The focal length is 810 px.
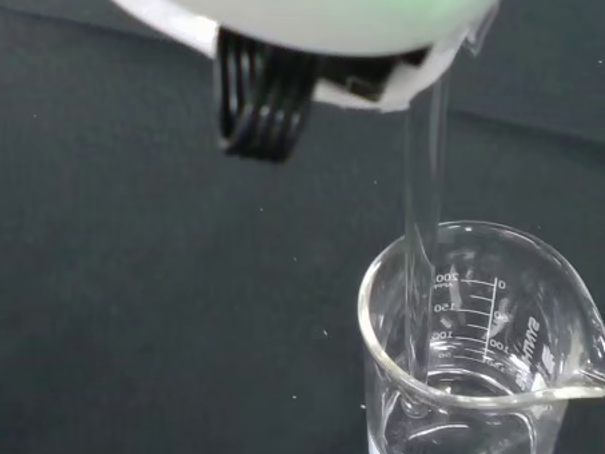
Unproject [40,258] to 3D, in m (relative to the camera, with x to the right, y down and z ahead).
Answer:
(-0.127, 0.015, 0.400)

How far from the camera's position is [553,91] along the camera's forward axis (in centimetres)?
45.4

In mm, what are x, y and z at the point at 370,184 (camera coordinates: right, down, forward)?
(35, -22, 416)

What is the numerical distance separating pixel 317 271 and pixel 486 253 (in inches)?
4.97

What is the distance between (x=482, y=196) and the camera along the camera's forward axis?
0.41m

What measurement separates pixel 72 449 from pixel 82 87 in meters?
0.24

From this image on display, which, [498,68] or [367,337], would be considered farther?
[498,68]

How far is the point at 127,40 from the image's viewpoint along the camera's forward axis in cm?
51.6

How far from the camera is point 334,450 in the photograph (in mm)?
321

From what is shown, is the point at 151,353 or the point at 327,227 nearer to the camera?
the point at 151,353

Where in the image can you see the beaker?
(472,383)

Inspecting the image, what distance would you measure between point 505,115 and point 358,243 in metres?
0.12

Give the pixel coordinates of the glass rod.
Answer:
(424, 222)

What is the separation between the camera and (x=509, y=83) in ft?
1.51

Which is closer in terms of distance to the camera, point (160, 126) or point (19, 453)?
point (19, 453)

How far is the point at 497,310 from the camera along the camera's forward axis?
0.28 m

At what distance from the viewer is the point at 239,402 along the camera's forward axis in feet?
1.11

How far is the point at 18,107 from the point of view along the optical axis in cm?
47.9

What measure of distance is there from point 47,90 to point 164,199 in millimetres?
126
